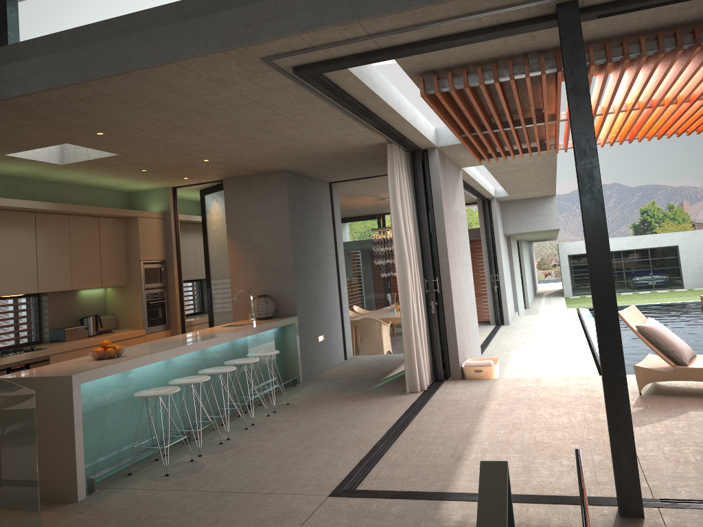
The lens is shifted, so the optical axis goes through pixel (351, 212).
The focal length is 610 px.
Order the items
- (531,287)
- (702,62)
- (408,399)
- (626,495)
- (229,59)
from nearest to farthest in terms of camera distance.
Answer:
1. (626,495)
2. (229,59)
3. (702,62)
4. (408,399)
5. (531,287)

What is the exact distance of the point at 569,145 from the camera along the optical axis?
312 inches

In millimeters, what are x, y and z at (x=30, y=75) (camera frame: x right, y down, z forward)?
(-2304, -982, 4354)

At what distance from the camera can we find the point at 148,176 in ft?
26.5

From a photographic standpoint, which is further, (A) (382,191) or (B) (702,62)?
(A) (382,191)

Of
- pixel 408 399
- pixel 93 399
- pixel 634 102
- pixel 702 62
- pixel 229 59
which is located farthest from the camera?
pixel 408 399

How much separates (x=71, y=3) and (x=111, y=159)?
2.24 metres

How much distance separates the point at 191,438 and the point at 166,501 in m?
1.64

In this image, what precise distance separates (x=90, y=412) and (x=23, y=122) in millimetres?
2447

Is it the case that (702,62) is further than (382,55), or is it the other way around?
(702,62)

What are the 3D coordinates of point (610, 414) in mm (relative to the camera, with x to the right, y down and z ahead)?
(1450, 1128, 3394)

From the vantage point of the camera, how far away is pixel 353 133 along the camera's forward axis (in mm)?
6624

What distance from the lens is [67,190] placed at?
8183mm

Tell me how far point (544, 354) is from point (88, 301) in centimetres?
747

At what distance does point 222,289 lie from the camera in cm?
919

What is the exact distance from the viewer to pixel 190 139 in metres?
6.23

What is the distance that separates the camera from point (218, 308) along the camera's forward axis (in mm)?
9270

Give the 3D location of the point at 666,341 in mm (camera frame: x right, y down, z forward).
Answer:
(3124, 1276, 6008)

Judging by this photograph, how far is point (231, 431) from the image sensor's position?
5972 mm

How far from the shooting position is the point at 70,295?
26.3 ft

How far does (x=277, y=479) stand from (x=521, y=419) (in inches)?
92.8

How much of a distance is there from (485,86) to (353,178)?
541cm

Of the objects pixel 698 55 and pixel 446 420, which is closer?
pixel 698 55
